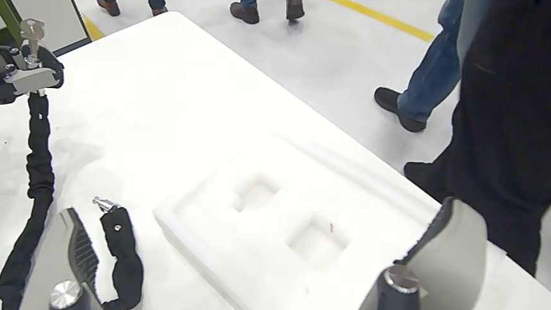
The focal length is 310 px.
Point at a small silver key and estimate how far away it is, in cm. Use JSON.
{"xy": [32, 30], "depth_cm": 32.4}
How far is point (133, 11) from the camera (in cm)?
212.7
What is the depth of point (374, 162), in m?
0.393
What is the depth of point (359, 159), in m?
0.396
